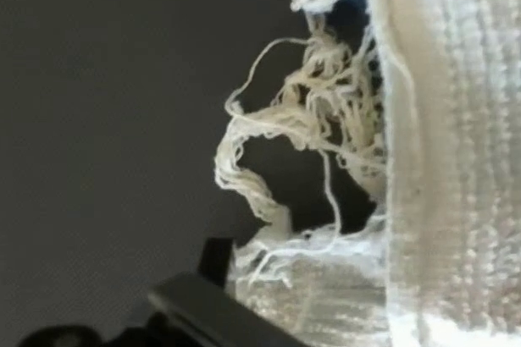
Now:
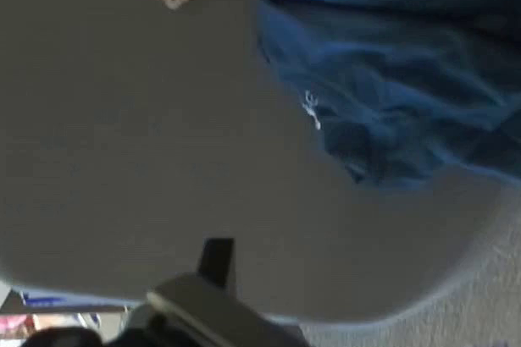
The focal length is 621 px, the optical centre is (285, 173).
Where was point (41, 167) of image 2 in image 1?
out of view
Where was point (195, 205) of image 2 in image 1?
[95, 312]
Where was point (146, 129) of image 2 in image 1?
[1, 123]
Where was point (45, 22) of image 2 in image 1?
out of view
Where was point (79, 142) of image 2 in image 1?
out of view
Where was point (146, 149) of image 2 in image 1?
out of view
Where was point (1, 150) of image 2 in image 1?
out of view
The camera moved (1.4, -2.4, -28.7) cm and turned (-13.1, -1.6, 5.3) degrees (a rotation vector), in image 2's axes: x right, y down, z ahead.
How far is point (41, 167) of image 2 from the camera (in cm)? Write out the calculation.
In image 1: out of view, so can't triangulate
Depth ≈ 53.5 cm
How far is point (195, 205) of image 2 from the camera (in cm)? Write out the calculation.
In image 1: (95, 312)
Lens distortion: small
Corrected for the turn = (95, 312) rotated by (13.1, 1.6, -5.3) degrees = (125, 183)
Parallax in x = 125 - 195 = -70 px
Pixels from centre = 125 - 285 = -160 px
Depth = (focal length · move right - pixels from centre · move ahead) / parallax = (621 · 1.4 - (-160) · (-28.7)) / (-70) = (869.4 - 4592) / (-70) = -3722.6 / (-70) = 53.2 cm
